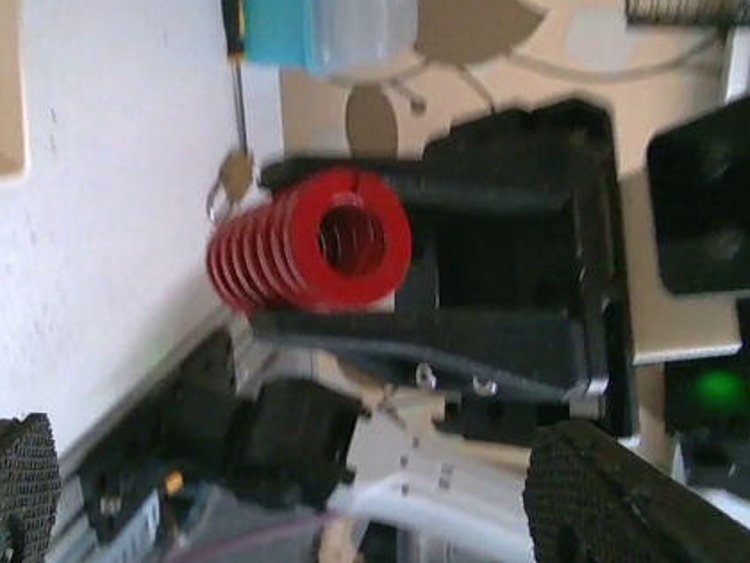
- the large red spring @ column 349, row 268, width
Measure in centimeters. Tell me briefly.
- Approximately 2.5 cm.
